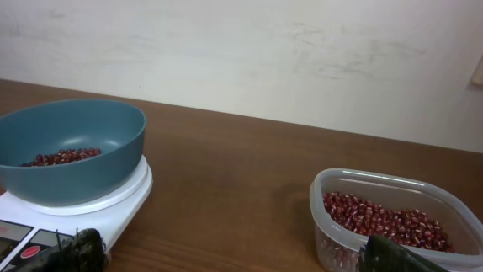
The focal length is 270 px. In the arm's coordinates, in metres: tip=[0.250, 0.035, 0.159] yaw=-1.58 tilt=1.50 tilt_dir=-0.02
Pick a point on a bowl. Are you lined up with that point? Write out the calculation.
Bowl: pixel (100, 124)
Going straight down, the gripper lands: below the picture
Gap right in the picture: about -0.188 m
Gap up in the picture: about 0.287 m
Picture right, in the arm's axes = (cos(yaw), sin(yaw)) = (cos(-1.58), sin(-1.58)) = (-0.009, -1.000)
Picture up, in the arm's axes = (-sin(yaw), cos(yaw)) = (1.000, -0.009)
Move = gap right * picture right + gap up * picture up = -0.188 * (-0.009, -1.000) + 0.287 * (1.000, -0.009) = (0.289, 0.185) m
Goal = tip + move = (0.250, 0.035) + (0.289, 0.185) = (0.539, 0.220) m
Distance to move = sqrt(0.289^2 + 0.185^2) = 0.343 m
Lined up (within 0.02 m)? 0.343 >= 0.02, so no
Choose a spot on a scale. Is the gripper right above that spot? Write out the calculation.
Scale: pixel (14, 226)
Going straight down, the gripper lands: below the picture
Gap right in the picture: about -0.218 m
Gap up in the picture: about 0.137 m
Picture right, in the arm's axes = (cos(yaw), sin(yaw)) = (cos(-1.58), sin(-1.58)) = (-0.009, -1.000)
Picture up, in the arm's axes = (-sin(yaw), cos(yaw)) = (1.000, -0.009)
Move = gap right * picture right + gap up * picture up = -0.218 * (-0.009, -1.000) + 0.137 * (1.000, -0.009) = (0.139, 0.217) m
Goal = tip + move = (0.250, 0.035) + (0.139, 0.217) = (0.389, 0.252) m
Distance to move = sqrt(0.139^2 + 0.217^2) = 0.258 m
Lined up (within 0.02 m)? 0.258 >= 0.02, so no
